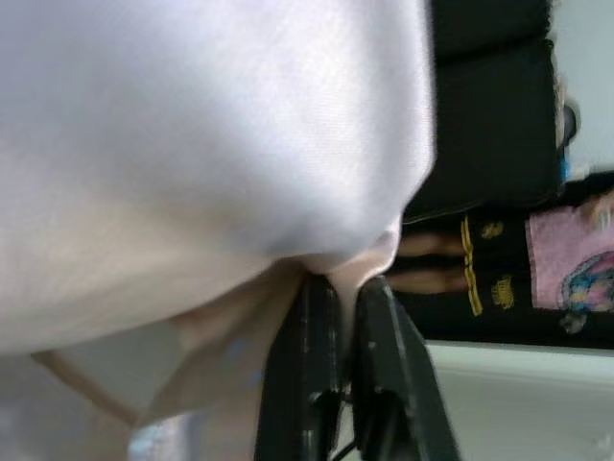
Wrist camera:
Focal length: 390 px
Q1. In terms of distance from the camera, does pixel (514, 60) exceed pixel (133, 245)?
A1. yes

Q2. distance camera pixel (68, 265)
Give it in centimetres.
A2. 6.5 cm

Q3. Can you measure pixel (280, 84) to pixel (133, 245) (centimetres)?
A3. 3.6 cm

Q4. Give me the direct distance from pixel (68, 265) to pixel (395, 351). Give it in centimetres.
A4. 5.9 cm

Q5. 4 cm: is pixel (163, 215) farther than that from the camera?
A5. yes

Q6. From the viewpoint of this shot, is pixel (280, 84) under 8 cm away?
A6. yes

